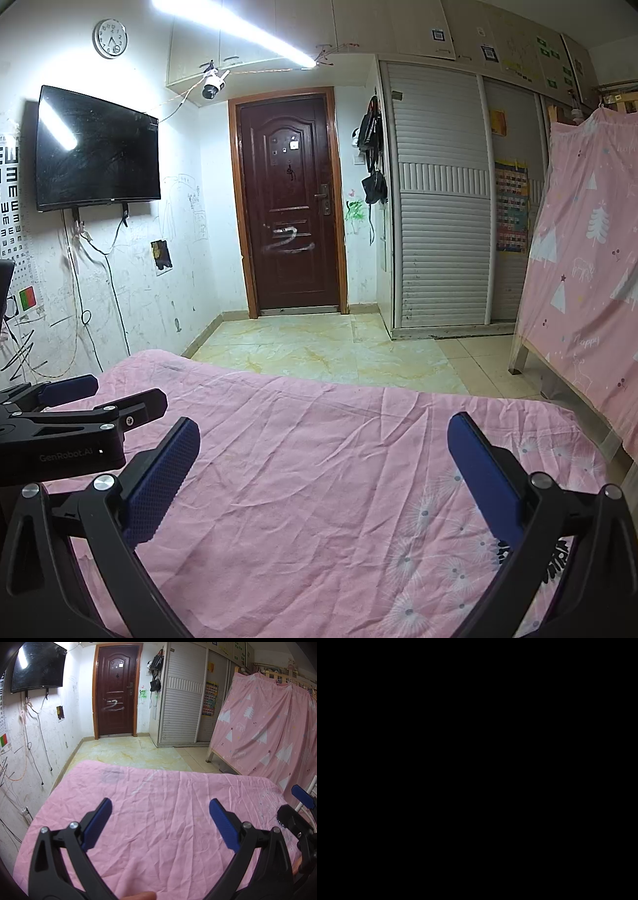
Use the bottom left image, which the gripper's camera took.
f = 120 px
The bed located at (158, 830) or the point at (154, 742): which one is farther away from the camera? the point at (154, 742)
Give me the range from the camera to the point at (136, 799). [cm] 20.0cm
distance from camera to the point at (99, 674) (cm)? 156.9cm
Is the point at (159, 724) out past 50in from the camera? yes
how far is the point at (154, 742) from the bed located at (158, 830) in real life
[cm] 212.0cm
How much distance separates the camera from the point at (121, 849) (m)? 0.124m
